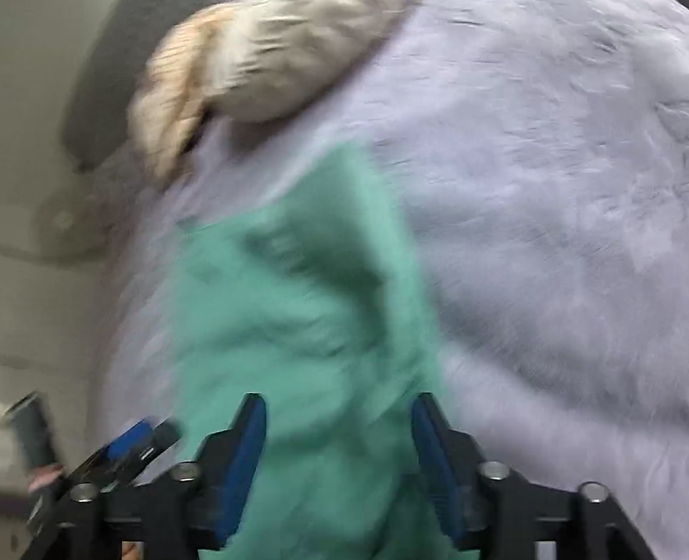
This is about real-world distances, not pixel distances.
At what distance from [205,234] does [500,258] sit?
268 mm

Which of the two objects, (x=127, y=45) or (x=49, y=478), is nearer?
(x=49, y=478)

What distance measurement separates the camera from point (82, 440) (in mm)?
1571

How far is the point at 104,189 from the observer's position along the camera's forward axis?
4.805 ft

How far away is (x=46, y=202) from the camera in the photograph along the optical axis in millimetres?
1701

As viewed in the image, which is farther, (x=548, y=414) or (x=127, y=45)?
(x=127, y=45)

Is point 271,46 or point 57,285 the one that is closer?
point 271,46

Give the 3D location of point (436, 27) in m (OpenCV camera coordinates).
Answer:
(0.080, -0.223, 0.250)

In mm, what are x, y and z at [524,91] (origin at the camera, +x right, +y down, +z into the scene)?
(110, -119, 179)

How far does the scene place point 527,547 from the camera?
0.161ft

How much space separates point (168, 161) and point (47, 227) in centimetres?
189.8

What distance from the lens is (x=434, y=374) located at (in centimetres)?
17.8

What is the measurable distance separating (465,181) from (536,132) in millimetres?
53

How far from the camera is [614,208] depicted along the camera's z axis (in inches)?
5.14

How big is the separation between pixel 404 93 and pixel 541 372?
0.763 feet

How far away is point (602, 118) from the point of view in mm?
138

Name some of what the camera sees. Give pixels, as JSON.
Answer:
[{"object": "green garment", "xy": [310, 323]}]

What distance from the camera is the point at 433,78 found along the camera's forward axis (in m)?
0.24
